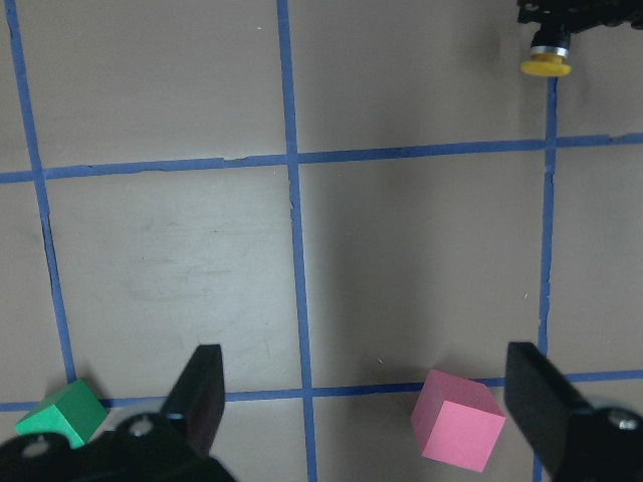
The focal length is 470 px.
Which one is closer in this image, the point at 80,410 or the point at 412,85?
the point at 412,85

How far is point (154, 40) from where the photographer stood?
0.41 m

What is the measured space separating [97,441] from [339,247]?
35.7 centimetres

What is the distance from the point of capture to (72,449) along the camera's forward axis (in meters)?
0.10

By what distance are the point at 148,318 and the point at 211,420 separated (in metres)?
0.37

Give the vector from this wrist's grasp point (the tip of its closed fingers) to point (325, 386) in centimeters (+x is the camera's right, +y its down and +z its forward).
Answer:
(-1.6, 11.1, 32.0)

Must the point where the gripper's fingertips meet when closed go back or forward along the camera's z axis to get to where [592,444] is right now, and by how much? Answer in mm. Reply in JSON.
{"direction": "back", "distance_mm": 66}

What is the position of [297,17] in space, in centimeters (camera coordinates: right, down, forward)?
(-2.8, -19.4, 41.1)

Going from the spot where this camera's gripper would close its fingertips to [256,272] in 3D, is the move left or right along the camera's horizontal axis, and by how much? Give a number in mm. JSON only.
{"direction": "left", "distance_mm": 82}

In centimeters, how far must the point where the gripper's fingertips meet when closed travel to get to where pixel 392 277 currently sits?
30.2

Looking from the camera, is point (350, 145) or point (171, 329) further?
point (171, 329)

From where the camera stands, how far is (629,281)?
0.46 m

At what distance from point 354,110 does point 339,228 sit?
0.358ft

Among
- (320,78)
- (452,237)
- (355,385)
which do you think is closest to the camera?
(320,78)

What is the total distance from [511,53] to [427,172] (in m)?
0.13

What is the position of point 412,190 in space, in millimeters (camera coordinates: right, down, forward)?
(77, -46, 440)

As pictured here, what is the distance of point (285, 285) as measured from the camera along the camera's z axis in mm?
458

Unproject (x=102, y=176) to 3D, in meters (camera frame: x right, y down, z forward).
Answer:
(-0.211, -0.059, 0.437)

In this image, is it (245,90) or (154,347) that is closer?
(245,90)

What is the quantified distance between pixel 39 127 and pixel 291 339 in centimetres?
30.8

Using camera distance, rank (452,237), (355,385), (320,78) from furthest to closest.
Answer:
1. (355,385)
2. (452,237)
3. (320,78)

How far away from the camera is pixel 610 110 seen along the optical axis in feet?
1.40

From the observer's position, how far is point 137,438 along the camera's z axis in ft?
0.31

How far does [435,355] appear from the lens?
1.551 ft

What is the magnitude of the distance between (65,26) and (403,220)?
34.8cm

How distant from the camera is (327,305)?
462mm

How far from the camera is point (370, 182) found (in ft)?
1.44
